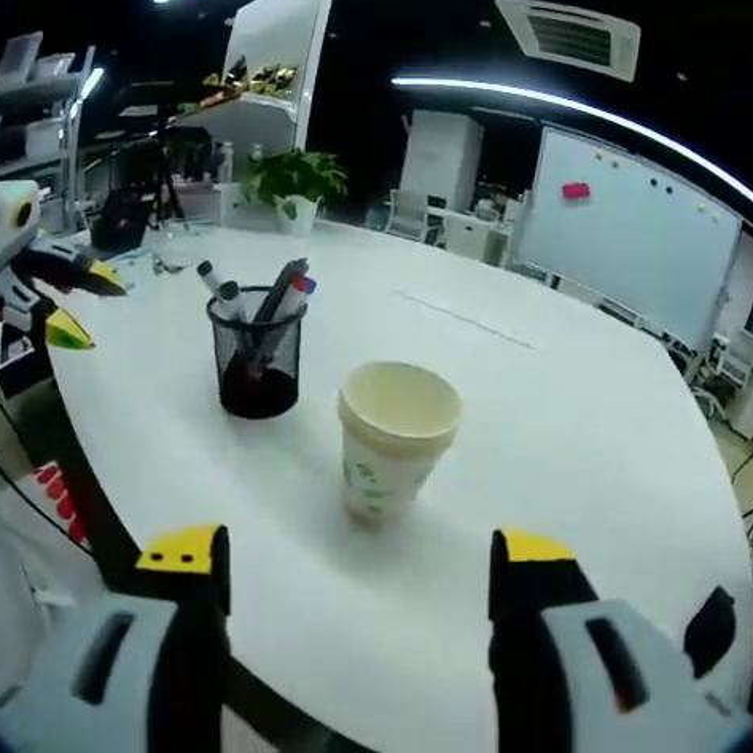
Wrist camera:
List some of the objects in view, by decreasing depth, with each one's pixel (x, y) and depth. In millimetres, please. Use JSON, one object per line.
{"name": "white office chair", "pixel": [409, 218], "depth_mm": 3304}
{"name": "red whiteboard eraser", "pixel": [572, 191], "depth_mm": 958}
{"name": "green potted plant", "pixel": [295, 182], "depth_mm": 923}
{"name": "black mesh pen holder", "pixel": [257, 363], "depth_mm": 269}
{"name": "marker pen", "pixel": [296, 293], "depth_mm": 253}
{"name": "marker pen", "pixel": [231, 300], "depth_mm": 226}
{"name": "white paper cup", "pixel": [398, 419], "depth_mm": 179}

